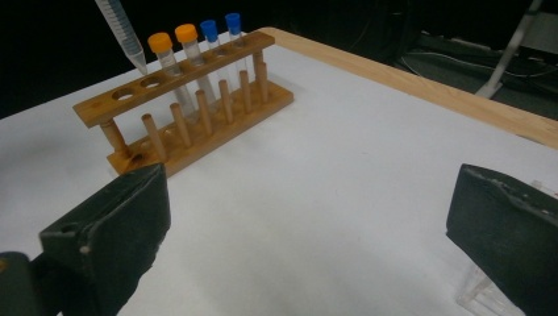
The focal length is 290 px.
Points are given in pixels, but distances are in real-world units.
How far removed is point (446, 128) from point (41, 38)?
2.342 ft

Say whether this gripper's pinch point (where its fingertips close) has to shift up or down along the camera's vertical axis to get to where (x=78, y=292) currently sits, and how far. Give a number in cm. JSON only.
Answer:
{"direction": "down", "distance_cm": 2.0}

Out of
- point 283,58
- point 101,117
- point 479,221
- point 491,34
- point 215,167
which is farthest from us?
point 491,34

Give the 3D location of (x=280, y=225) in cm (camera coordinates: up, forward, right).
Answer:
(-6.4, 26.8, 0.2)

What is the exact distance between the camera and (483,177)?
0.073 m

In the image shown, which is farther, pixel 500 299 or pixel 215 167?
pixel 215 167

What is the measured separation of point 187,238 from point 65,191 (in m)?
0.160

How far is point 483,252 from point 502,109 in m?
0.441

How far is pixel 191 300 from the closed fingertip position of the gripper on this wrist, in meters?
0.171

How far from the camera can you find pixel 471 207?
0.252ft

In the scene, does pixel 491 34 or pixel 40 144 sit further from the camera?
pixel 491 34

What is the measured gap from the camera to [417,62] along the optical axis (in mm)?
1749

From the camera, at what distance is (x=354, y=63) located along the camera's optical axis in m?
0.527

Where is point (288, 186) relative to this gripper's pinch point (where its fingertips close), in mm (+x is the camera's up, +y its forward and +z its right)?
(-24, 189, 2)

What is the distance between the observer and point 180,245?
257mm

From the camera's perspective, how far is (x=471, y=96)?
1.438 feet

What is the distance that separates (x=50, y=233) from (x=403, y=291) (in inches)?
9.31

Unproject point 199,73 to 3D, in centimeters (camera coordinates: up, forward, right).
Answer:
(9.3, 31.5, -8.7)

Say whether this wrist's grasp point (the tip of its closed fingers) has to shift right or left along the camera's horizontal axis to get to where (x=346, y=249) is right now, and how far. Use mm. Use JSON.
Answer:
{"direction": "right", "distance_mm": 50}

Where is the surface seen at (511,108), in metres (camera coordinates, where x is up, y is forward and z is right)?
(0.071, 0.413, 0.339)

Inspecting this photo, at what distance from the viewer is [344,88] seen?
431 millimetres

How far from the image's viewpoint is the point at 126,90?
29.1cm

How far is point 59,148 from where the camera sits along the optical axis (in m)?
0.361

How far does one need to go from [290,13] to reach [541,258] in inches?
66.92

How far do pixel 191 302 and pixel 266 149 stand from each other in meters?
0.181

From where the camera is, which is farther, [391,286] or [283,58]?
[283,58]

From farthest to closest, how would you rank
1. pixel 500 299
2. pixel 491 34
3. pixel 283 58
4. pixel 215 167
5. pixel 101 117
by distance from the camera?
1. pixel 491 34
2. pixel 283 58
3. pixel 215 167
4. pixel 101 117
5. pixel 500 299
